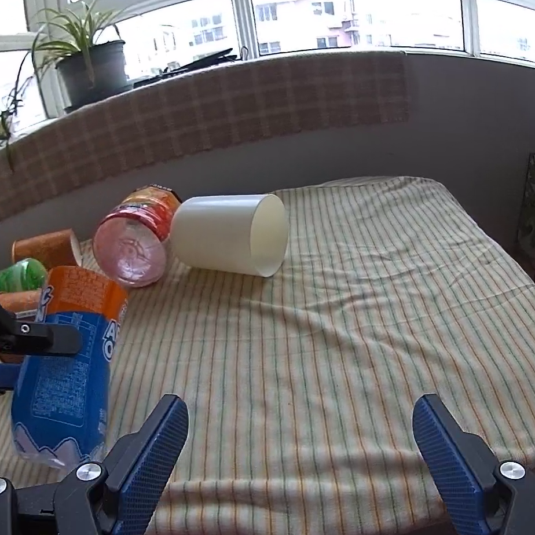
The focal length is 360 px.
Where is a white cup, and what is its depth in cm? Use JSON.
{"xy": [225, 233], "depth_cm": 29.1}
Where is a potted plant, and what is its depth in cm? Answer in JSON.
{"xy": [90, 69], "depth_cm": 45.1}
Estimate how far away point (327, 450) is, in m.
0.184
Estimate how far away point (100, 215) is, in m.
0.542
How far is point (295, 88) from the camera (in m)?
0.476
